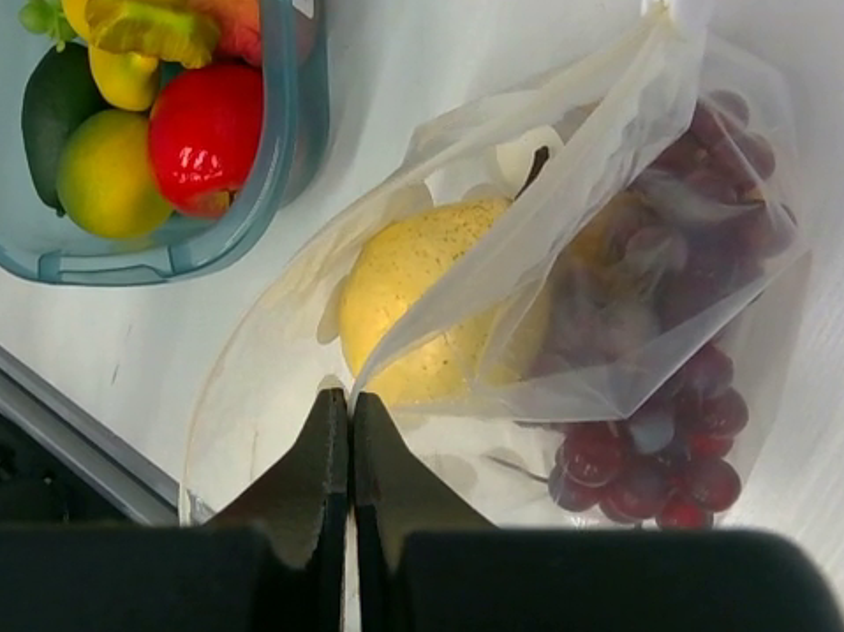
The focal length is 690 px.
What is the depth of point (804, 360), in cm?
28.3
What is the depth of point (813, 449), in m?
0.286
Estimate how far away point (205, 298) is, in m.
0.435
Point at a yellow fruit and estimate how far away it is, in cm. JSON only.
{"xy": [108, 185], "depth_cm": 37.0}
